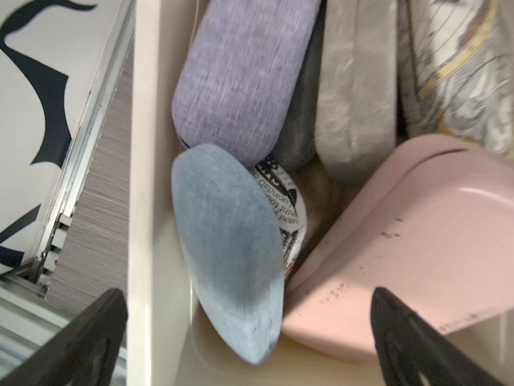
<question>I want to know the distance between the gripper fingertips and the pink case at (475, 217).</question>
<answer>Around 3.5 in.</answer>
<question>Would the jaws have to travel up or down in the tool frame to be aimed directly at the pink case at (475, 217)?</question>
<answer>Up.</answer>
